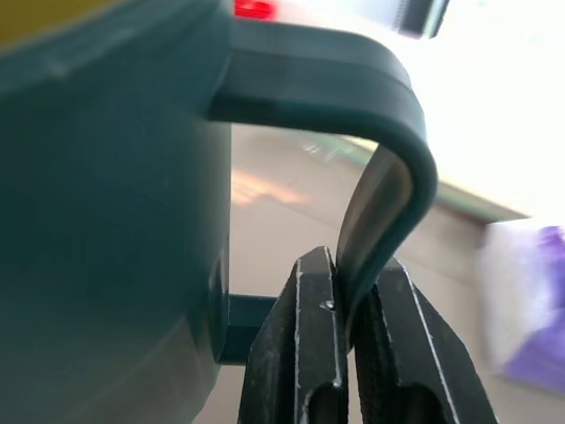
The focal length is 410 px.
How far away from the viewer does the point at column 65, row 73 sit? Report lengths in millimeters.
~47 mm

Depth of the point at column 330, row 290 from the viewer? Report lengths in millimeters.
~71 mm

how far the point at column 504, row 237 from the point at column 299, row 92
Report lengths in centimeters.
~20.7 cm

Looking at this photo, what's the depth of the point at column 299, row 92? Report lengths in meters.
~0.056 m

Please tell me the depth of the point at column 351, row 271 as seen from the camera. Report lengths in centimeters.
~7.3 cm

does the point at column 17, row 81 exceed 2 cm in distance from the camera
yes

